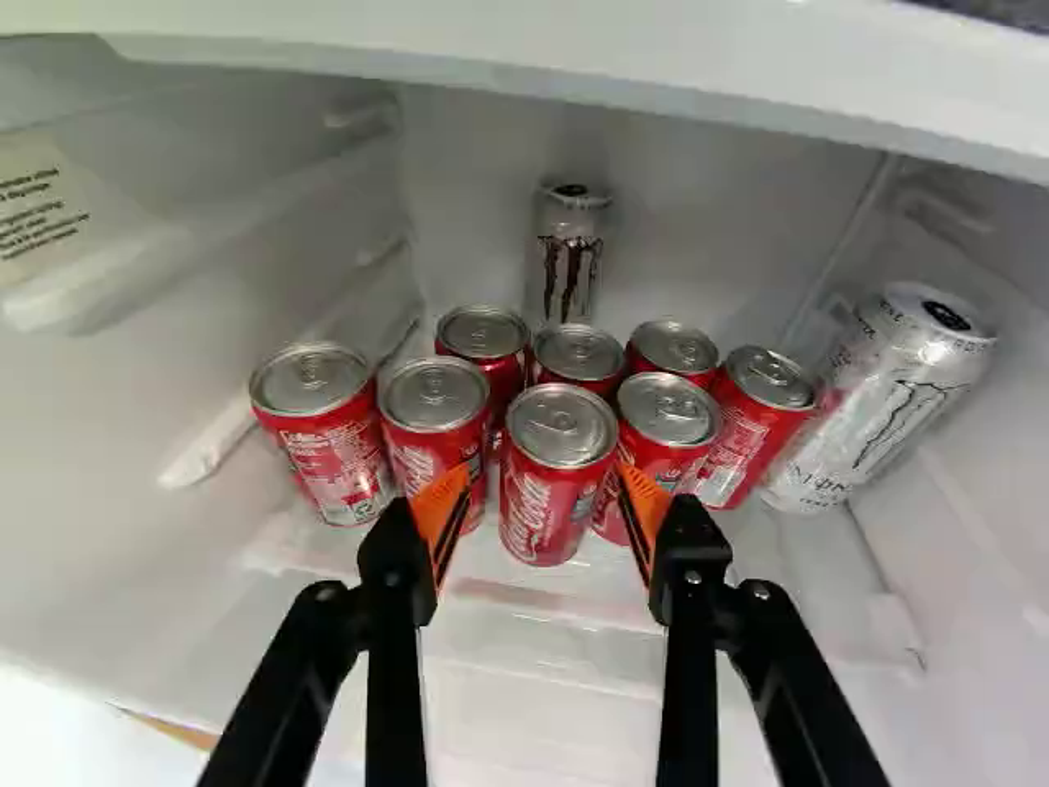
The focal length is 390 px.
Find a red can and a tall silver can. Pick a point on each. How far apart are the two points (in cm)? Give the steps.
Red can: at (563, 430), depth: about 18.4 cm
Tall silver can: at (915, 345), depth: about 18.8 cm
Gap across the image: about 17.7 cm
Depth gap = 18.8 - 18.4 = 0.4 cm
Total distance = sqrt(gap across the image^2 + depth gap^2) = sqrt(17.7^2 + 0.4^2) = 17.7 cm
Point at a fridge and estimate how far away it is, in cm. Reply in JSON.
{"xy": [235, 184], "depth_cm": 17.4}
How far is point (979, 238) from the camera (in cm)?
21.7
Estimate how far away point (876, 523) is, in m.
0.264
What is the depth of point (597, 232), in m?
0.282
